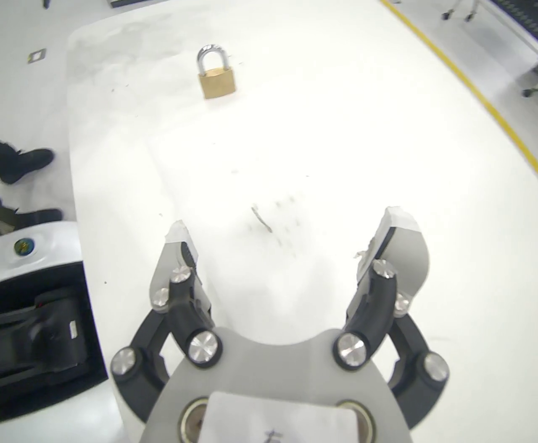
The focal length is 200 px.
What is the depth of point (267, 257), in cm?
20.6
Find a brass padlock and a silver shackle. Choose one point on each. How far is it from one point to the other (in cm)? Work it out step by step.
Brass padlock: at (217, 82), depth ≈ 25.7 cm
Silver shackle: at (210, 48), depth ≈ 23.4 cm
Difference across the image ≈ 3.0 cm
Depth difference = 25.7 - 23.4 = 2.3 cm
Straight-line distance = √(difference across the image² + depth difference²) = √(3.0² + 2.3²) = 3.8 cm
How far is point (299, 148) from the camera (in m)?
0.25
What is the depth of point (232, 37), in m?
0.32
